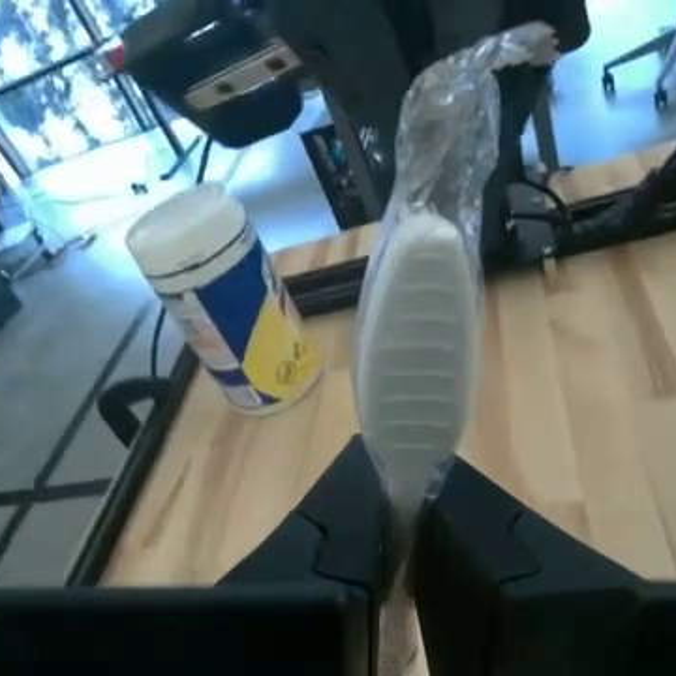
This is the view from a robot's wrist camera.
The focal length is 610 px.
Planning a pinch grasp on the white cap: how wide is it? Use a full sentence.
Side to side, the width of the white cap is about 0.099 m.
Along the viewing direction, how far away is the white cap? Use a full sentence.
The white cap lies at roughly 0.492 m from the camera.
